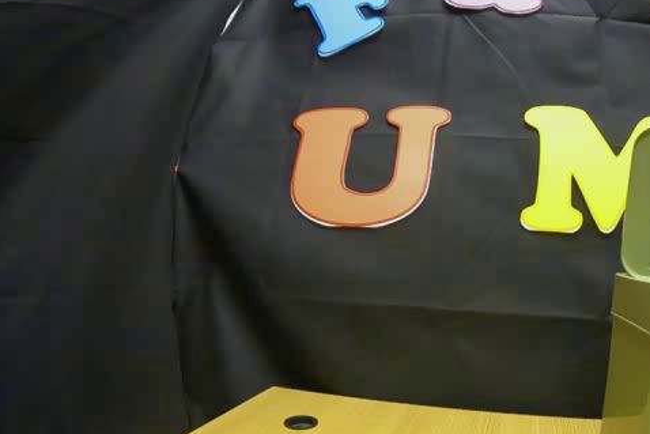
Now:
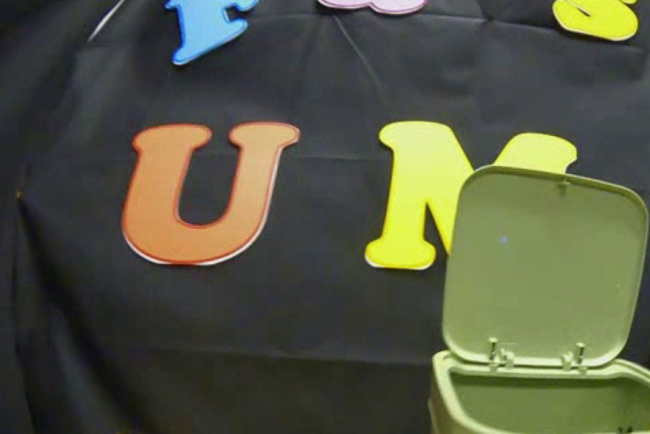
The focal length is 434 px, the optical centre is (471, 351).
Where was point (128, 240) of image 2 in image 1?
[297, 206]
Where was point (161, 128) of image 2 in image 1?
[319, 111]
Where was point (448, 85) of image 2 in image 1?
[576, 74]
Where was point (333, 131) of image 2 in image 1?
[480, 113]
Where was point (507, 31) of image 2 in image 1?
[619, 28]
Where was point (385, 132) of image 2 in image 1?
[529, 115]
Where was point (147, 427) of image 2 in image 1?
[305, 379]
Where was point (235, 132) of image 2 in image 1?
[392, 114]
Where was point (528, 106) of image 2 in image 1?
[648, 93]
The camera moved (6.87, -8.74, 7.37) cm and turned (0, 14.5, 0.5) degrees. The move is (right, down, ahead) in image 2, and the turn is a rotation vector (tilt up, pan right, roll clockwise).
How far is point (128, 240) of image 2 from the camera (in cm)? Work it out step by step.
Match in image 1: (297, 206)
Lens distortion: too large to triangulate
Depth ≈ 54.1 cm
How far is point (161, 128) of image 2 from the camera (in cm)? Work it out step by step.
Match in image 1: (319, 111)
Lens distortion: too large to triangulate
Depth ≈ 52.4 cm
